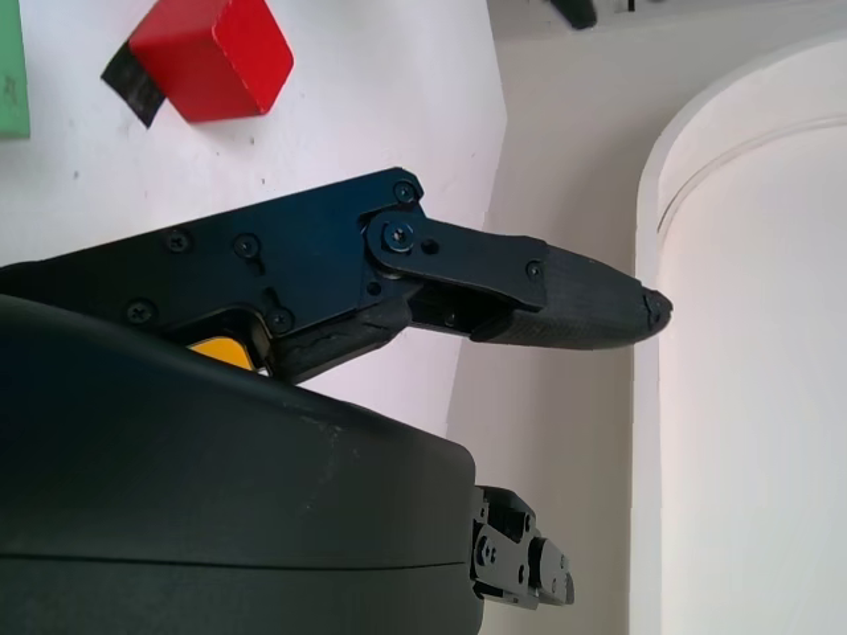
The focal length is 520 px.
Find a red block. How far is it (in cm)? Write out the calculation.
Pixel: (211, 54)
Edges: (139, 61), (293, 61)
Span in the image = 293 - 139 = 154 px
Actual span: about 7.4 cm
Depth = focal length * actual span / span in the image = 520 * 7.4 / 154 = 25.0 cm
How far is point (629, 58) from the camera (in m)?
1.356
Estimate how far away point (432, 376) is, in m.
0.698
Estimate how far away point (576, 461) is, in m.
0.943
